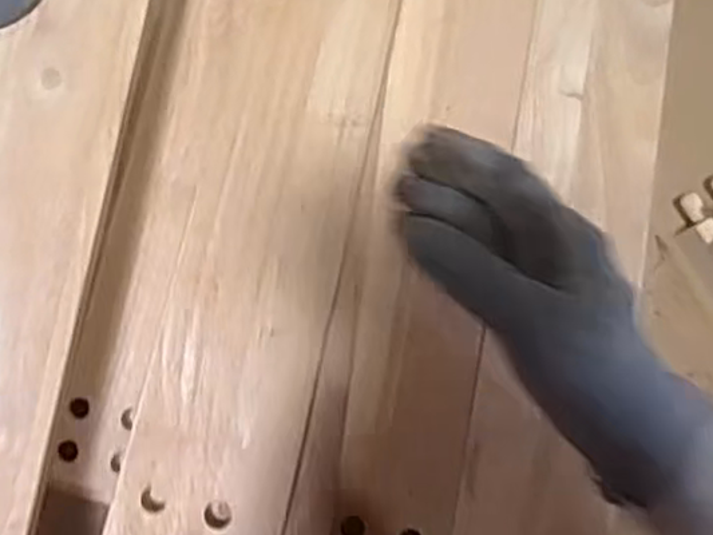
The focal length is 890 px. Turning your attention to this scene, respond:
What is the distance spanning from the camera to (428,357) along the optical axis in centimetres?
50.1

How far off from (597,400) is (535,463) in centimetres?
16.4

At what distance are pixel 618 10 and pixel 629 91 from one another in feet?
0.17

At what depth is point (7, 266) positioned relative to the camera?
40.2 cm

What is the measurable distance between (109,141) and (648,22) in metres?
0.32

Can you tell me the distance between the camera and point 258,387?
44.3 centimetres

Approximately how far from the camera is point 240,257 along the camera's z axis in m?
0.45

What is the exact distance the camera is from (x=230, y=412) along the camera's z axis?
440 millimetres

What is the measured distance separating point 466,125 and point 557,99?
56 mm

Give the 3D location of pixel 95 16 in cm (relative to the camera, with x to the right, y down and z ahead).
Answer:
(-13.0, -12.5, 42.6)

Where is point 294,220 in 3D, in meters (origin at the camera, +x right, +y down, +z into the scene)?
(-0.032, -0.025, 0.454)

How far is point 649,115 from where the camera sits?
20.64 inches

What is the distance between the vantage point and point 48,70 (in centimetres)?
41.7

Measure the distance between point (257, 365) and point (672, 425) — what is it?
0.629 feet

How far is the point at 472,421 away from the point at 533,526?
59 millimetres

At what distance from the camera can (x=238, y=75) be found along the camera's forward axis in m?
0.47

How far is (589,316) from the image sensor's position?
0.34m

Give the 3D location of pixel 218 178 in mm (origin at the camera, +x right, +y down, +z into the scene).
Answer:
(-71, -46, 456)
